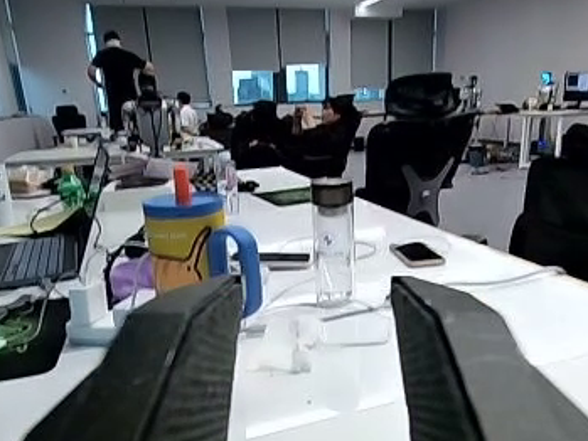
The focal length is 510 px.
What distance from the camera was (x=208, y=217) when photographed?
52.1cm

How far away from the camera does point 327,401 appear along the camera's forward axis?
51.5cm

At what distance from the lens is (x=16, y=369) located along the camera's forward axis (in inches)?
24.58

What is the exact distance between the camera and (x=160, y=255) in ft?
1.742

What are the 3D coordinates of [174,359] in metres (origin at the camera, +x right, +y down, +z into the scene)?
(-0.016, 0.018, 0.066)

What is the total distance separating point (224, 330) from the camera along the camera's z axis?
84 mm

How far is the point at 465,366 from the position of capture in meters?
0.063

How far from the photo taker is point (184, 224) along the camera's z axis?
1.696ft

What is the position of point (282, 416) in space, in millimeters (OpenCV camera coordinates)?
(-12, 196, 497)

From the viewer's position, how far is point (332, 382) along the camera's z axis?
55.1 centimetres

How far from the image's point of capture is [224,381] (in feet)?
0.272

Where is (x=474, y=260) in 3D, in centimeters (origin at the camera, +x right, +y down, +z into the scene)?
(32.9, 7.3, 91.6)
